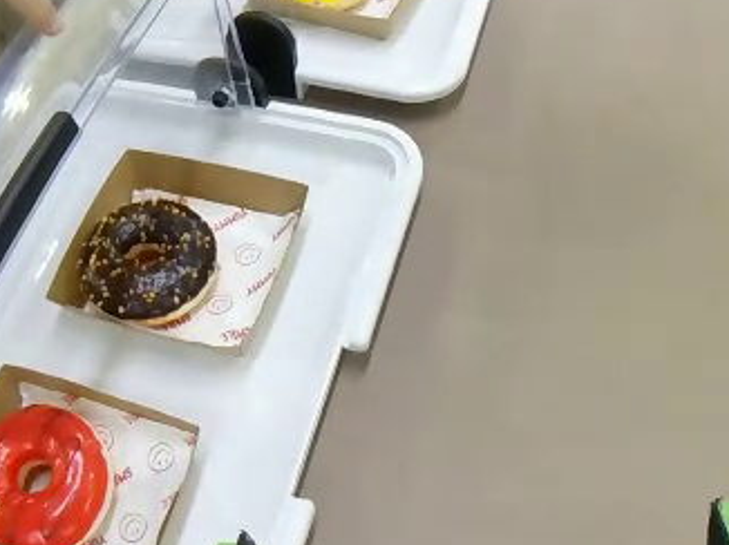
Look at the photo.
Question: Depth to the spot at pixel <157, 461>, please.
A: 47 centimeters
B: 23 centimeters
Answer: A

Question: camera to the spot at pixel <636, 418> distance pls
A: 23 centimeters
B: 48 centimeters
C: 102 centimeters
Answer: B

Question: I need to know which of the spot at pixel <112, 123> and the spot at pixel <379, 289> is farther from the camera.
A: the spot at pixel <379, 289>
B: the spot at pixel <112, 123>
Answer: B

Question: How far is the spot at pixel <636, 418> located from the spot at pixel <157, 461>?
A: 56 centimeters
B: 106 centimeters
C: 202 centimeters
D: 29 centimeters
Answer: D

Question: Which is nearest the camera out of the spot at pixel <63, 374> and the spot at pixel <356, 130>?
A: the spot at pixel <63, 374>
B: the spot at pixel <356, 130>
Answer: A

Question: Distance, the spot at pixel <112, 123> to the spot at pixel <379, 289>?
A: 26 centimeters
B: 18 centimeters
C: 39 centimeters
Answer: A

Question: what is distance of the spot at pixel <57, 231> to the camera
A: 90 centimeters
B: 56 centimeters
Answer: B

